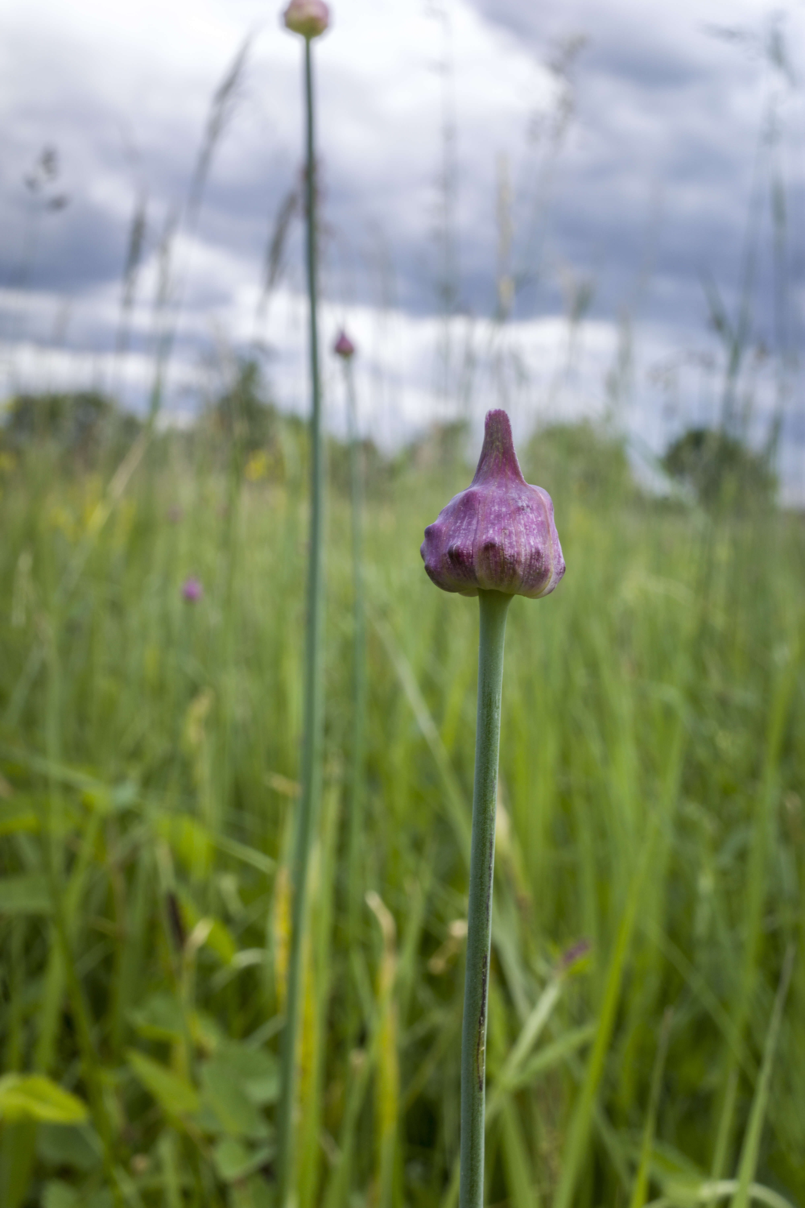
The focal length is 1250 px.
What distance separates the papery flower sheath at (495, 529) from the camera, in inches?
11 inches
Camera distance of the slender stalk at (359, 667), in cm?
67 centimeters
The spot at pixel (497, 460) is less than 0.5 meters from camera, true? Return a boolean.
True
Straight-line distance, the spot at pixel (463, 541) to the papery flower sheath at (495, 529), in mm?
8 millimeters
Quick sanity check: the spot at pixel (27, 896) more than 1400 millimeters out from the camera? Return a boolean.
False
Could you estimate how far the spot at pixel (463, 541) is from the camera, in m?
0.29 meters
